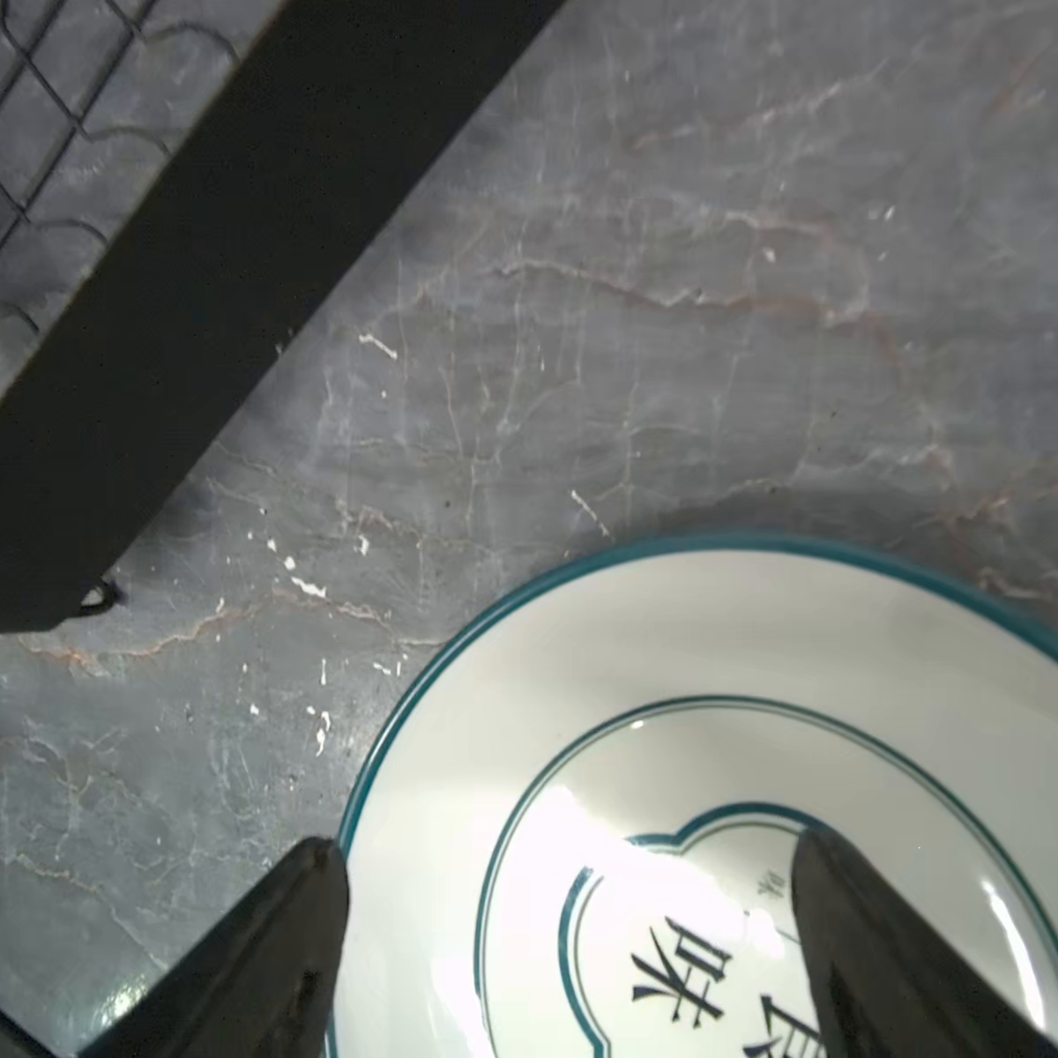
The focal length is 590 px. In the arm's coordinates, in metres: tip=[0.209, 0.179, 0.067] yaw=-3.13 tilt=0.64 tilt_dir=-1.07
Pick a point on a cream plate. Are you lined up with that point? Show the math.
Cream plate: at (695, 699)
Spot straight below the gripper: (634, 766)
Error right in the image ≈ 0.015 m
Error up in the image ≈ 0.016 m
Image right, in the arm's axes = (cos(yaw), sin(yaw)) = (cos(-3.13), sin(-3.13)) = (-1.000, -0.012)
Image up, in the arm's axes = (-sin(yaw), cos(yaw)) = (0.012, -1.000)
Move = error right × image right + error up × image up = 0.015 × (-1.000, -0.012) + 0.016 × (0.012, -1.000) = (-0.015, -0.016) m
New position = tip + move = (0.209, 0.179) + (-0.015, -0.016) = (0.194, 0.163) m
Distance to move = √((-0.015)² + (-0.016)²) = 0.022 m
Lined up (within 0.02 m)? 0.022 ≥ 0.02, so no
